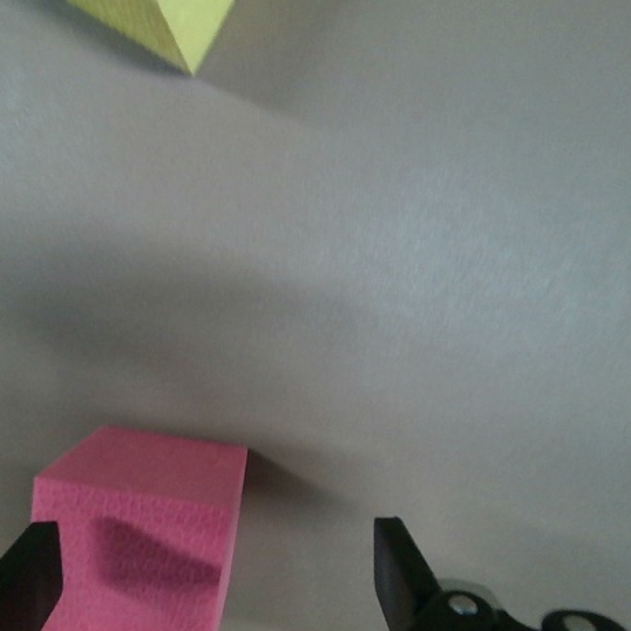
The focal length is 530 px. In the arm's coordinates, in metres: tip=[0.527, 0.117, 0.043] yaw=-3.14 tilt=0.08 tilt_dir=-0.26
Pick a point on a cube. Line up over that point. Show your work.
Cube: pixel (142, 551)
Where the gripper would land: (218, 525)
Gap right in the image ≈ -0.022 m
Gap up in the image ≈ -0.005 m
Image right, in the arm's axes = (cos(yaw), sin(yaw)) = (cos(-3.14), sin(-3.14)) = (-1.000, -0.002)
Image up, in the arm's axes = (-sin(yaw), cos(yaw)) = (0.002, -1.000)
Move = gap right × image right + gap up × image up = -0.022 × (-1.000, -0.002) + (-0.005) × (0.002, -1.000) = (0.022, 0.005) m
Goal = tip + move = (0.527, 0.117) + (0.022, 0.005) = (0.549, 0.122) m
Length of the move = √(0.022² + 0.005²) = 0.023 m
Lined up before moving (within 0.02 m)? 0.023 ≥ 0.02, so no
